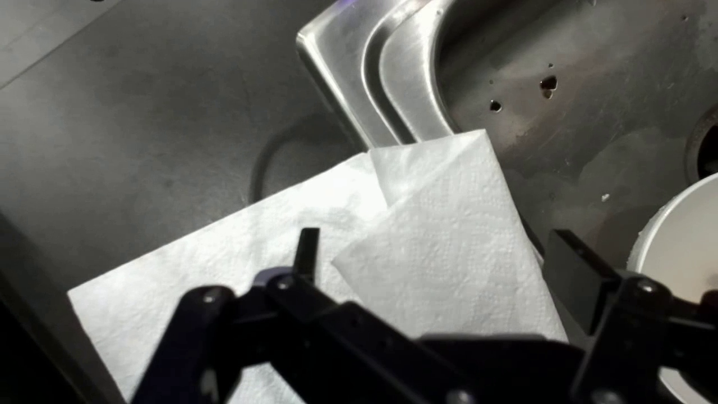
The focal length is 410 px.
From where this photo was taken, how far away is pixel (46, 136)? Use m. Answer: 0.198m
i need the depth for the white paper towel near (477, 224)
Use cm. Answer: 18.5cm
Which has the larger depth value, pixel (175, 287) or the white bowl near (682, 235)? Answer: the white bowl near (682, 235)
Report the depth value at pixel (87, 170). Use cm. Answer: 19.9cm
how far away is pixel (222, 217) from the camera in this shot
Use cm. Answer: 20.3cm
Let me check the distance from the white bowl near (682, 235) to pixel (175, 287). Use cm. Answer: 34.3cm
